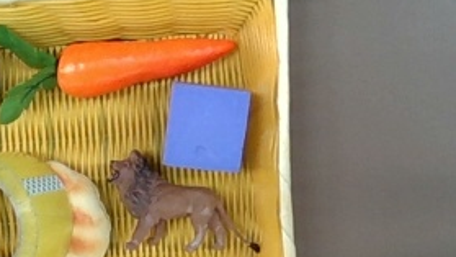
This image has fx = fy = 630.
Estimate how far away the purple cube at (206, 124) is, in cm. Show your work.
Real size ≈ 6.3 cm
Edge pixels: (201, 170), (211, 87)
Size in the image = √((211 - 201)² + (170 - 87)²) = 84 px
Distance = focal length · real size / size in the image = 630 · 6.3 / 84 = 47.2 cm
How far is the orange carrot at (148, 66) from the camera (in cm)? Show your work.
Real size ≈ 11.7 cm
Edge pixels: (57, 70), (206, 64)
Size in the image = √((206 - 57)² + (70 - 64)²) = 149 px
Distance = focal length · real size / size in the image = 630 · 11.7 / 149 = 49.5 cm
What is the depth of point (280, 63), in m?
0.47
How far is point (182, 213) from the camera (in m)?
0.52
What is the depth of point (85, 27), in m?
0.50
